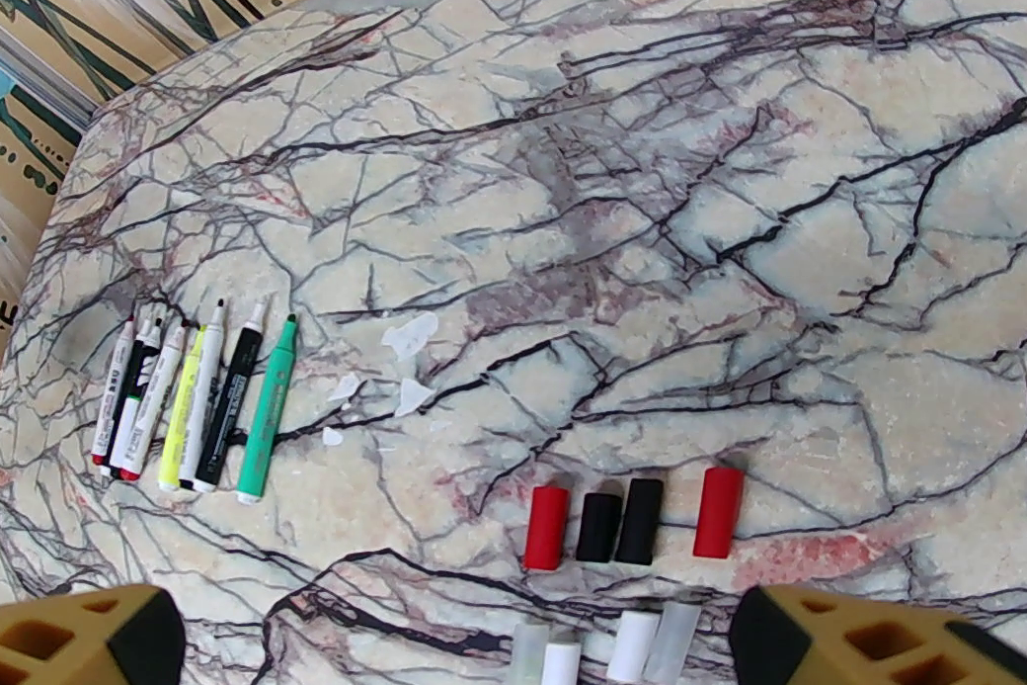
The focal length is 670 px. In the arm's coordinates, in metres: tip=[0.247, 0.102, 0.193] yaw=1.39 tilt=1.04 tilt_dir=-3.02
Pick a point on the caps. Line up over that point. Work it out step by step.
Caps: pixel (633, 528)
Spot straight below the gripper: (684, 573)
Error right in the picture: about -0.019 m
Error up in the picture: about 0.022 m
Picture right, in the arm's axes = (cos(yaw), sin(yaw)) = (cos(1.39), sin(1.39)) = (0.180, 0.984)
Picture up, in the arm's axes = (-sin(yaw), cos(yaw)) = (-0.984, 0.180)
Move = error right * picture right + error up * picture up = -0.019 * (0.180, 0.984) + 0.022 * (-0.984, 0.180) = (-0.025, -0.015) m
Target = tip + move = (0.247, 0.102) + (-0.025, -0.015) = (0.222, 0.087) m
Distance to move = sqrt((-0.025)^2 + (-0.015)^2) = 0.029 m
Lined up already (within 0.02 m)? 0.029 >= 0.02, so no
